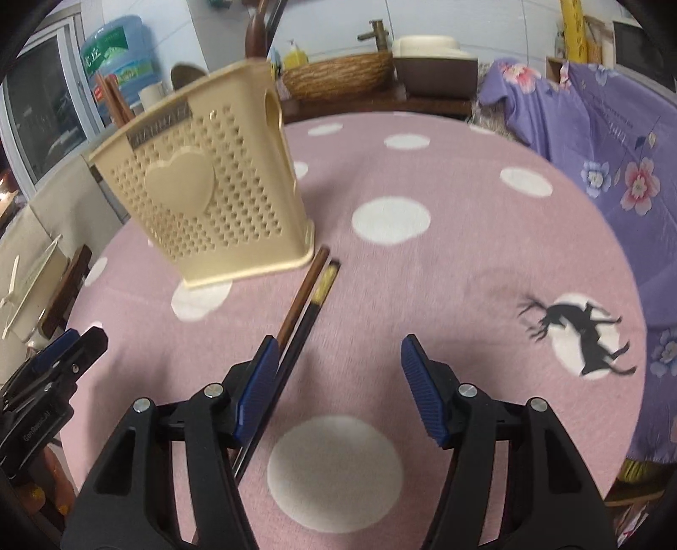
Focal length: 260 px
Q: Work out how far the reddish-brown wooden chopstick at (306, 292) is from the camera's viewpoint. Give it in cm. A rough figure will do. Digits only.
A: 19
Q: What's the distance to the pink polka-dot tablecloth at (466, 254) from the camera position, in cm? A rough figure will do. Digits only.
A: 18
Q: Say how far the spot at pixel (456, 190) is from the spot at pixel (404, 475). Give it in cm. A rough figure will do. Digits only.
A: 25
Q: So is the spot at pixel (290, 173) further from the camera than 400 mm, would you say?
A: No
